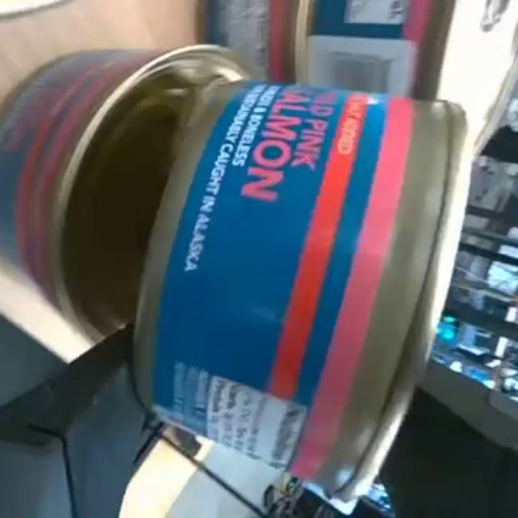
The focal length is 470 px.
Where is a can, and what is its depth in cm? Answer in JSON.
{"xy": [307, 236], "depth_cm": 7.3}
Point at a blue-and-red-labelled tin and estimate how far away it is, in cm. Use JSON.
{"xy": [425, 49], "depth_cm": 12.5}
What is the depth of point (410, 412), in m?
0.077
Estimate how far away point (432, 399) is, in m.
0.071
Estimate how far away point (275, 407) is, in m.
0.078
